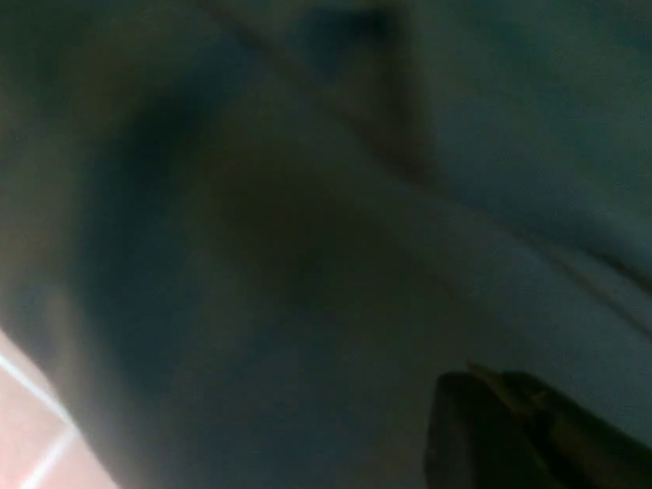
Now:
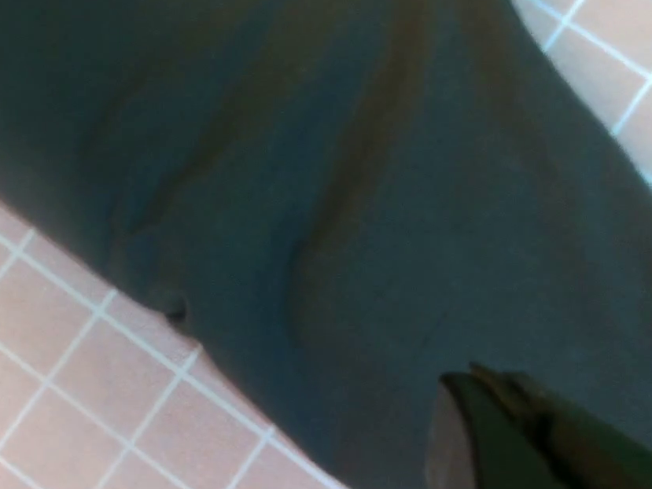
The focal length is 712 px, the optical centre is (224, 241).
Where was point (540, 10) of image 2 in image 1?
out of view
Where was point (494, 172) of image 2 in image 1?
out of view
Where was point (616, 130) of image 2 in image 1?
out of view
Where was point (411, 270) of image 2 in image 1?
out of view
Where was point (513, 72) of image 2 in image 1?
out of view
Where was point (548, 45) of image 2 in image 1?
out of view
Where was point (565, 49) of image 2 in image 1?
out of view
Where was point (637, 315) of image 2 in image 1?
out of view
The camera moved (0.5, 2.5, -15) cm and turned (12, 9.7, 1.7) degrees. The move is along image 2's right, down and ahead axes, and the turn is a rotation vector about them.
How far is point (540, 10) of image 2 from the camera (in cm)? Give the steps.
Same point in image 1: out of view, so can't triangulate
Depth by eye ~ 32.5 cm
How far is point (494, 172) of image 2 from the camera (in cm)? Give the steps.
Same point in image 1: out of view, so can't triangulate
Depth by eye ~ 31.6 cm
